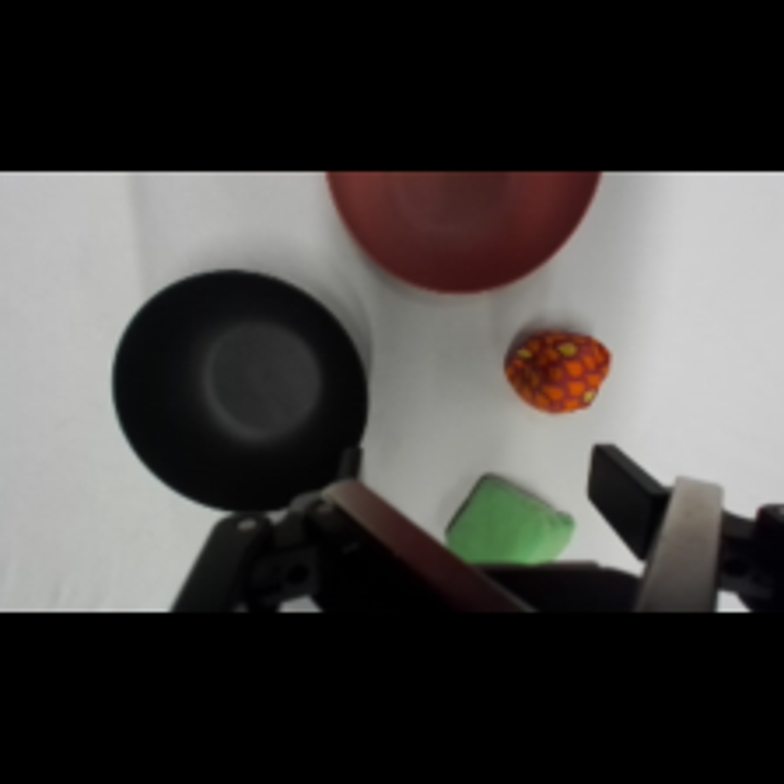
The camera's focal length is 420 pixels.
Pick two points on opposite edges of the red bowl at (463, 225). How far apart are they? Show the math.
Actual span ≈ 14.6 cm
Opposite edges: (351, 232), (572, 232)
Apparent span = 572 − 351 = 221 px
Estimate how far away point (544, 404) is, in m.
0.311
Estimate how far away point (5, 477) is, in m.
0.367
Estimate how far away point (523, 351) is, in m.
0.320
